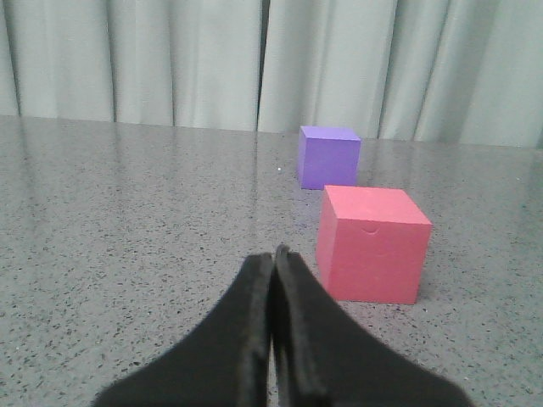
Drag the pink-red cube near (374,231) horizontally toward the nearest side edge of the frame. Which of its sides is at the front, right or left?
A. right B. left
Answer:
A
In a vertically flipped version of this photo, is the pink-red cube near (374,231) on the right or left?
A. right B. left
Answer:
A
